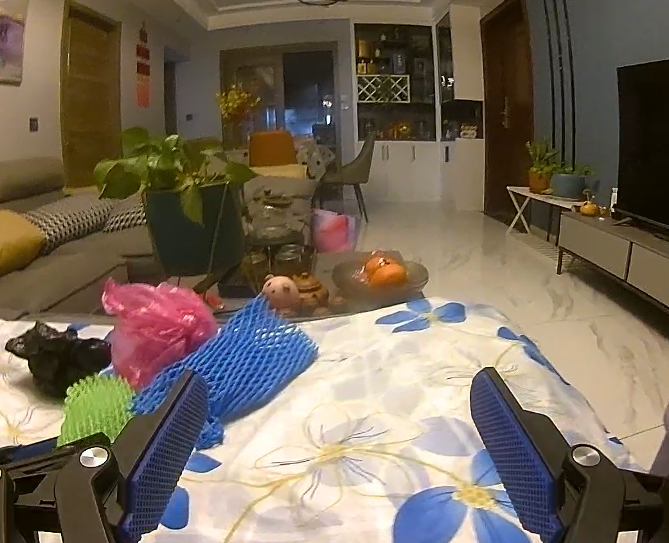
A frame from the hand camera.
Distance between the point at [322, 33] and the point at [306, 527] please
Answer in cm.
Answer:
Roughly 532.3 centimetres
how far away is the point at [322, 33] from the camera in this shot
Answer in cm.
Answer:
Roughly 444.0 centimetres
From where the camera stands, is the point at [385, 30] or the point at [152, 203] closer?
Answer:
The point at [152, 203]
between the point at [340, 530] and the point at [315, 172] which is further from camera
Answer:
The point at [315, 172]
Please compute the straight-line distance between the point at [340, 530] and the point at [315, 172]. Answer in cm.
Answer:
Roughly 344.2 centimetres
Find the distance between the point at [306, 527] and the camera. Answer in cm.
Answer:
Roughly 17.7 centimetres
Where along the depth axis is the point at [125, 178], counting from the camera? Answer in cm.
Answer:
Roughly 57.0 centimetres
